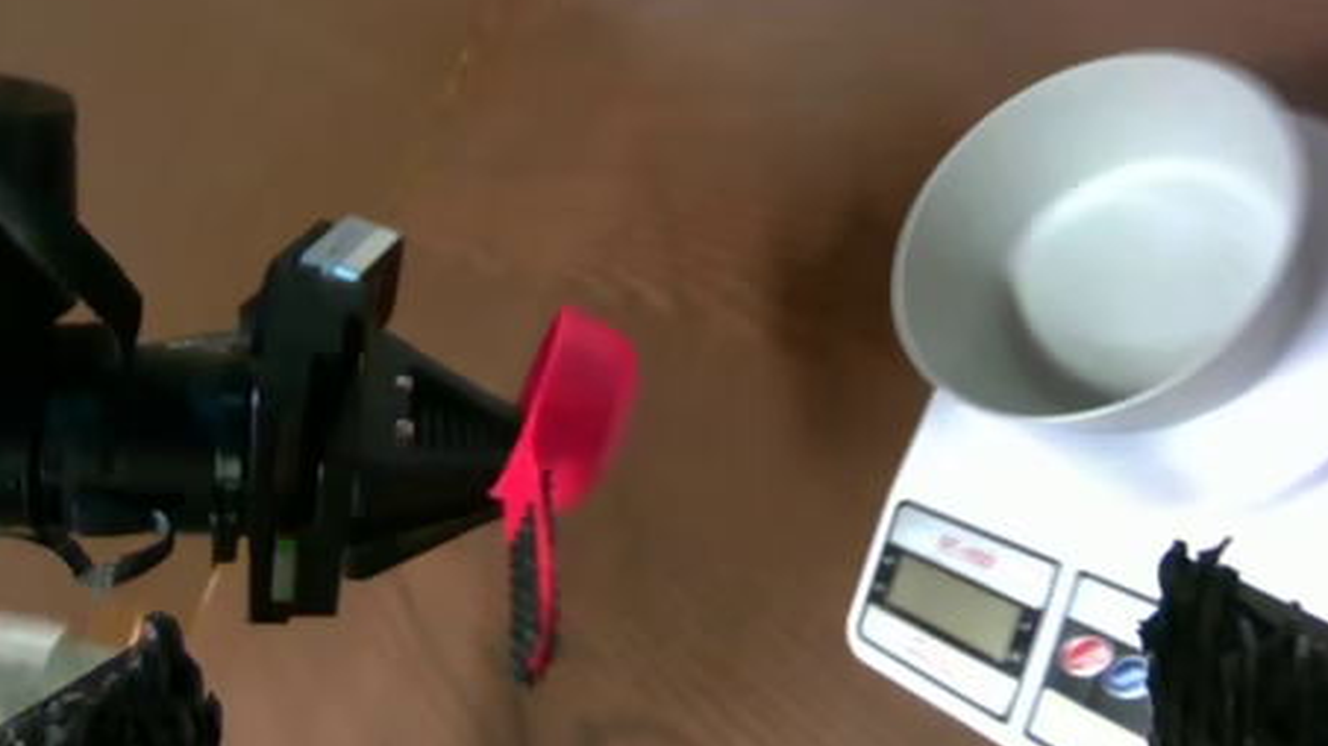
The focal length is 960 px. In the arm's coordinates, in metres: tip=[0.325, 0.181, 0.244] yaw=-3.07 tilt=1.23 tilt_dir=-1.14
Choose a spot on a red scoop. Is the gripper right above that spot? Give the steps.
Red scoop: pixel (580, 383)
Going straight down, the gripper lands: below the image
Offset right in the image ≈ -0.104 m
Offset up in the image ≈ 0.127 m
Image right, in the arm's axes = (cos(yaw), sin(yaw)) = (cos(-3.07), sin(-3.07)) = (-0.997, -0.072)
Image up, in the arm's axes = (-sin(yaw), cos(yaw)) = (0.072, -0.997)
Move = offset right * image right + offset up * image up = -0.104 * (-0.997, -0.072) + 0.127 * (0.072, -0.997) = (0.113, -0.119) m
New position = tip + move = (0.325, 0.181) + (0.113, -0.119) = (0.438, 0.062) m
Distance to move = sqrt(0.113^2 + (-0.119)^2) = 0.164 m
Lined up (within 0.02 m)? 0.164 >= 0.02, so no
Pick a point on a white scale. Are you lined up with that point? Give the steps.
White scale: pixel (1029, 527)
Going straight down, the gripper lands: below the image
Offset right in the image ≈ -0.046 m
Offset up in the image ≈ 0.115 m
Image right, in the arm's axes = (cos(yaw), sin(yaw)) = (cos(-3.07), sin(-3.07)) = (-0.997, -0.072)
Image up, in the arm's axes = (-sin(yaw), cos(yaw)) = (0.072, -0.997)
Move = offset right * image right + offset up * image up = -0.046 * (-0.997, -0.072) + 0.115 * (0.072, -0.997) = (0.054, -0.111) m
New position = tip + move = (0.325, 0.181) + (0.054, -0.111) = (0.379, 0.070) m
Distance to move = sqrt(0.054^2 + (-0.111)^2) = 0.123 m
Lined up (within 0.02 m)? 0.123 >= 0.02, so no
